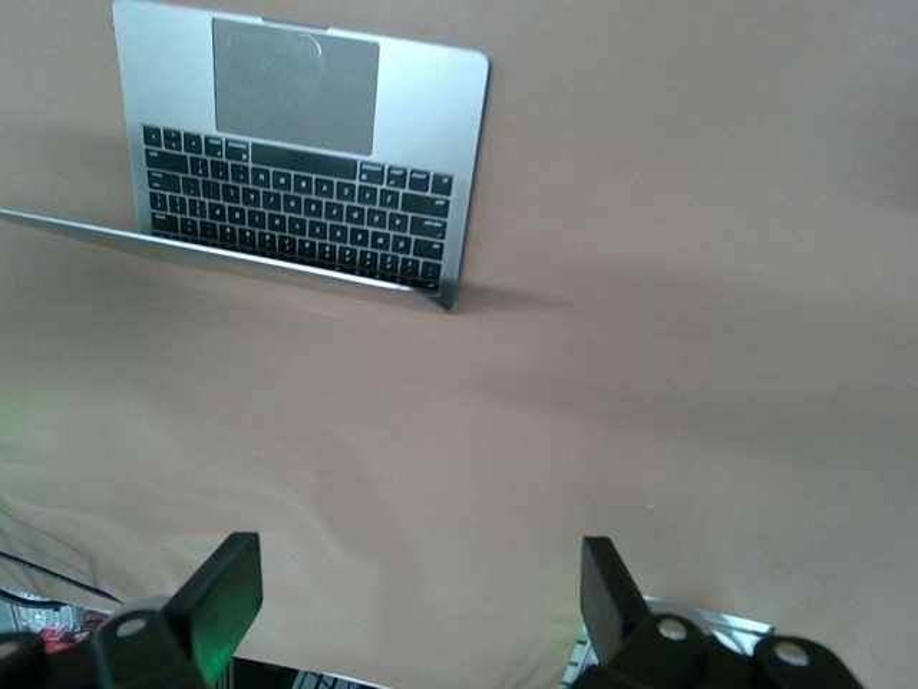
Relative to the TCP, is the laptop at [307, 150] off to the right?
Nope.
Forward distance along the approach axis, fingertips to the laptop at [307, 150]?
12.6 inches.
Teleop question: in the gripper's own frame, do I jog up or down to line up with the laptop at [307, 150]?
Up.
